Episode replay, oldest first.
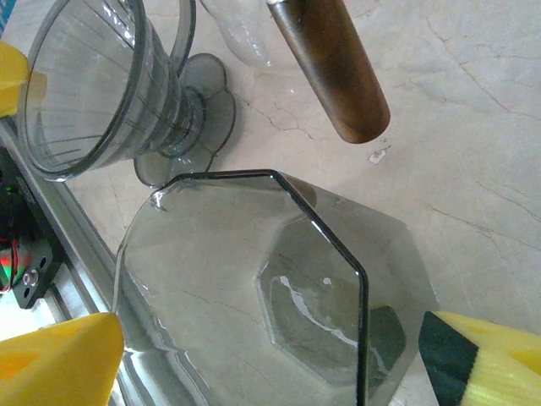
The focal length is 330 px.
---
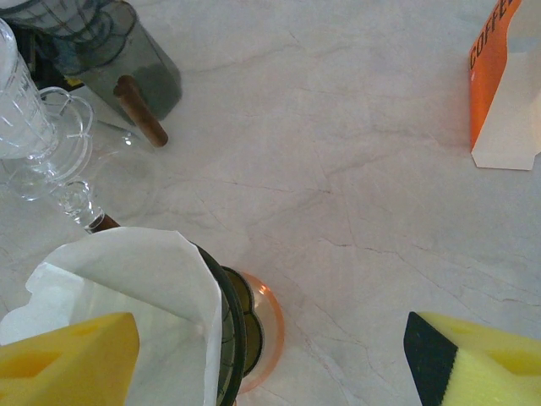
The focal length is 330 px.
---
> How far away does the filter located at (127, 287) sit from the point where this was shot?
17.6 centimeters
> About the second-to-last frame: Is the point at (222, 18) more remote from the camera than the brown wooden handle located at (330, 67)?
yep
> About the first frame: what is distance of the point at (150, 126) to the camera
16.2 centimeters
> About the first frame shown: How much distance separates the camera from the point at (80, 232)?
28.1 centimeters
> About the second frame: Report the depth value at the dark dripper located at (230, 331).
15.2 centimeters
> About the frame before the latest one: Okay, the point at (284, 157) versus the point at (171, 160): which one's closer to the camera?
the point at (284, 157)
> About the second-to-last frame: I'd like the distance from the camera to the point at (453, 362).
7.8 centimeters
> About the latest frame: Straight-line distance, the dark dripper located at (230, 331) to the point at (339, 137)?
24.6 centimeters
